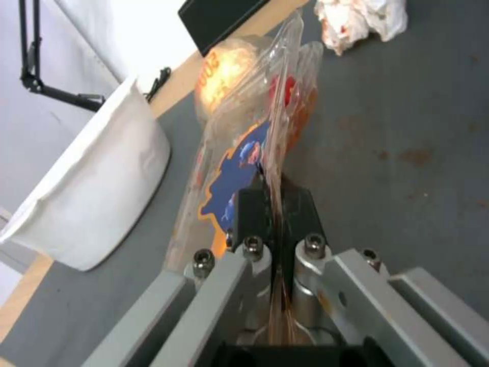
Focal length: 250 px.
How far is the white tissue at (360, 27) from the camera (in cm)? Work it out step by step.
Real span ≈ 6.7 cm
Edges: (322, 27), (406, 27)
Span in the image = 406 − 322 = 84 px
Depth = focal length × real span ÷ span in the image = 250 × 6.7 ÷ 84 = 19.9 cm
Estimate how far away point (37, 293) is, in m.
0.428
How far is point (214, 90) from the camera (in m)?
0.260
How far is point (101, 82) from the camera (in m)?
0.880
